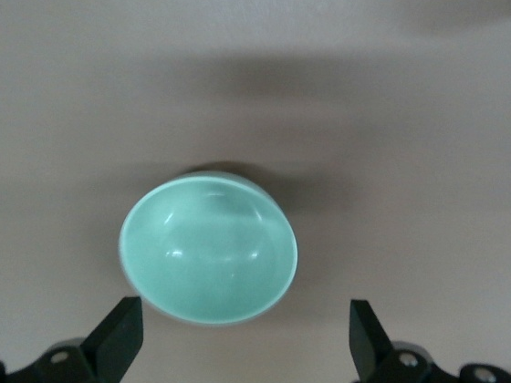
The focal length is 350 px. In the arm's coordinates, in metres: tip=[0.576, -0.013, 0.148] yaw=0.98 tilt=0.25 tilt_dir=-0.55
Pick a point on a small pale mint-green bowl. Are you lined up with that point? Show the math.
Small pale mint-green bowl: at (208, 244)
Where the gripper would land: (256, 183)
Offset right in the picture ≈ -0.044 m
Offset up in the picture ≈ -0.055 m
Picture right, in the arm's axes = (cos(yaw), sin(yaw)) = (cos(0.98), sin(0.98)) = (0.557, 0.830)
Picture up, in the arm's axes = (-sin(yaw), cos(yaw)) = (-0.830, 0.557)
Move = offset right × picture right + offset up × picture up = -0.044 × (0.557, 0.830) + (-0.055) × (-0.830, 0.557) = (0.021, -0.067) m
New position = tip + move = (0.576, -0.013) + (0.021, -0.067) = (0.597, -0.080) m
Distance to move = √(0.021² + (-0.067)²) = 0.070 m
Lined up (within 0.02 m)? 0.070 ≥ 0.02, so no
